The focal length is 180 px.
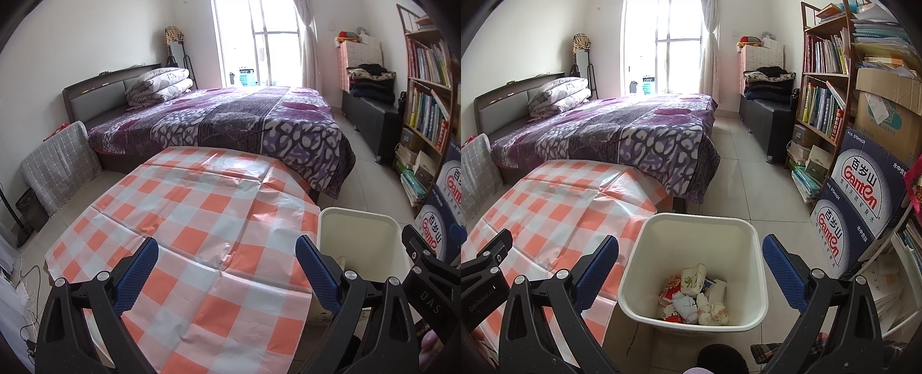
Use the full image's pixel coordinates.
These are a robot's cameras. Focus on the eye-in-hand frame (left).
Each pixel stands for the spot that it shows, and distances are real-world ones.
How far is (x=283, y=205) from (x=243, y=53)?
278.4cm

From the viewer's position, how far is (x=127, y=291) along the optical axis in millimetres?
65

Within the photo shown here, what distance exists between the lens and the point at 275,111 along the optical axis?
68.3cm

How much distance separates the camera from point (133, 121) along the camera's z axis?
1000mm

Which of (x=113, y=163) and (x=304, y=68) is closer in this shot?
(x=113, y=163)

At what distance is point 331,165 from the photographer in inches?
19.74

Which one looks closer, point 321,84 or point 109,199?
point 109,199

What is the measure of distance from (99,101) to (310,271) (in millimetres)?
2117

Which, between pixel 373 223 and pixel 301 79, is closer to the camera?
pixel 373 223

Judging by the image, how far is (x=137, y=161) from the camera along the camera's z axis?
0.97 meters

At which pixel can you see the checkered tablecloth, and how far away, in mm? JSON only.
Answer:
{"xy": [202, 219], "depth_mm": 369}

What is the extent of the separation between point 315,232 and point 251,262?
5.32 inches

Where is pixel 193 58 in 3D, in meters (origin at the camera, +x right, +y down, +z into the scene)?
(-0.545, -2.143, 2.256)

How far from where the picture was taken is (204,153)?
61.3 centimetres

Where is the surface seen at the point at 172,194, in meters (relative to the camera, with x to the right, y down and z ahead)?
(-0.144, 0.010, 0.450)

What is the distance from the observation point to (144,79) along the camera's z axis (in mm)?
1379

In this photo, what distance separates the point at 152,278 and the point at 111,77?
7.239ft

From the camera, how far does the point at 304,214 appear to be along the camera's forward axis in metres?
0.34
